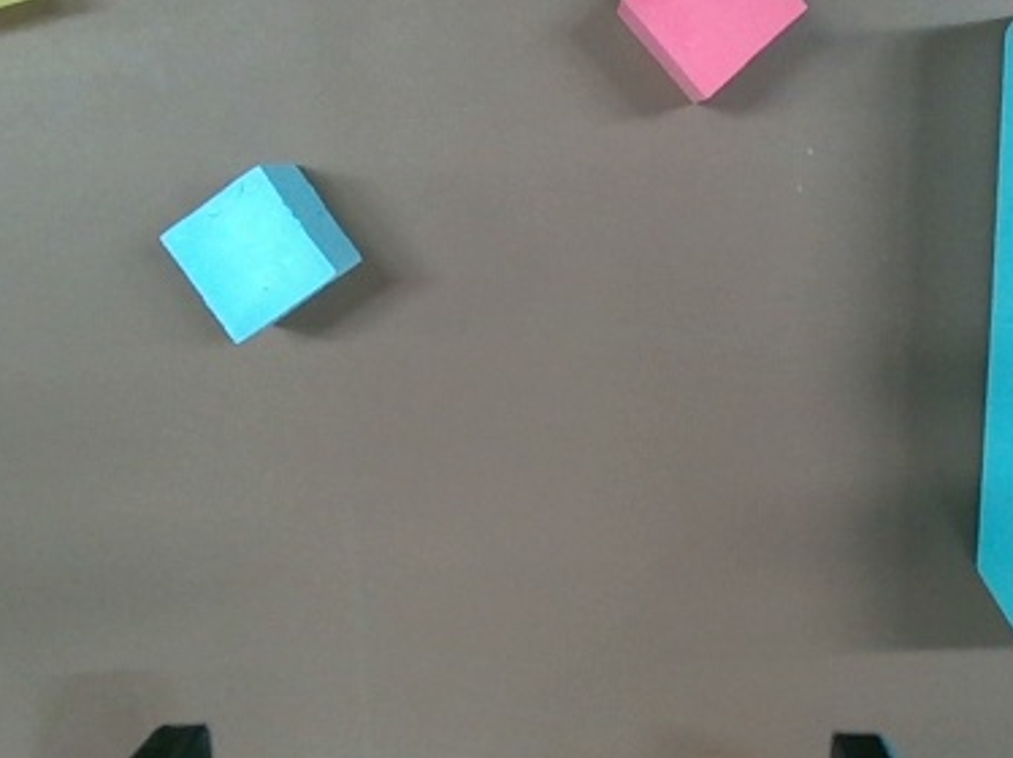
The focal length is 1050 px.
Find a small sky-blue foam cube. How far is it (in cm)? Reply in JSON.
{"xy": [258, 247], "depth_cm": 48.5}
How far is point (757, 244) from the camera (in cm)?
54.5
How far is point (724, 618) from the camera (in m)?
0.59
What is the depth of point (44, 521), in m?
0.57
